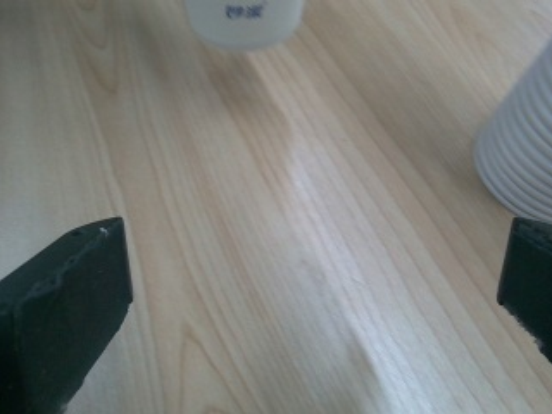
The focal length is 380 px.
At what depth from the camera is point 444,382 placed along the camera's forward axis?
0.143 meters

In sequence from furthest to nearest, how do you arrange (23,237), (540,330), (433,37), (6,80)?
1. (433,37)
2. (6,80)
3. (23,237)
4. (540,330)

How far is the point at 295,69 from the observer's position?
0.225 meters

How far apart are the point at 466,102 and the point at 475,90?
13 millimetres

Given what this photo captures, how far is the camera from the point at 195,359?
14.5cm

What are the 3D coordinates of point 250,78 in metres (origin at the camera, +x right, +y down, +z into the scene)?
(-0.015, -0.075, 0.220)

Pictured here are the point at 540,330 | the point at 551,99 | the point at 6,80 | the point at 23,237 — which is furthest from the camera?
the point at 6,80

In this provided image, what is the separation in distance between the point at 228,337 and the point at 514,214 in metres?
0.147

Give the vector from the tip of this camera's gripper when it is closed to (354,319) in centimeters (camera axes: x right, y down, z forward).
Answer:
(2.2, 4.0, 4.2)

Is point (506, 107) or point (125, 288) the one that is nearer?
point (125, 288)

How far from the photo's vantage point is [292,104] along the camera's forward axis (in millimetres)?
211

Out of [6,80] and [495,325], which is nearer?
[495,325]

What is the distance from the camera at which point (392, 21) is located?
251 mm

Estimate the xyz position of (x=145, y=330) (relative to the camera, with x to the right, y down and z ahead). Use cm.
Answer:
(-5.2, 4.9, 15.0)

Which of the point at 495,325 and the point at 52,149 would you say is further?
the point at 52,149

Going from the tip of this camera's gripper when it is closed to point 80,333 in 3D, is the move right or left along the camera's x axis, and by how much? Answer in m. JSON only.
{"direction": "left", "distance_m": 0.046}

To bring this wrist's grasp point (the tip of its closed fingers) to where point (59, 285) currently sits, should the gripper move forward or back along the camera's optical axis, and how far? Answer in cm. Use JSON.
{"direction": "back", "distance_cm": 4.9}

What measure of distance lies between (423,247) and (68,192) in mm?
169

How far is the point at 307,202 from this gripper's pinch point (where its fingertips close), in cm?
6.8

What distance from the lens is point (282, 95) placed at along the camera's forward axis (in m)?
0.214

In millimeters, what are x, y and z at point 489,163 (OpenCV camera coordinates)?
(105, -22, 182)

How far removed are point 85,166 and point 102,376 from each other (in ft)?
0.329

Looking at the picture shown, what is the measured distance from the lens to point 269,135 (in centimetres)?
20.0

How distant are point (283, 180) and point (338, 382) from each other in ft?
0.306

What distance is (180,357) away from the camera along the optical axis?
145mm

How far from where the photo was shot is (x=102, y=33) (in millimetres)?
236
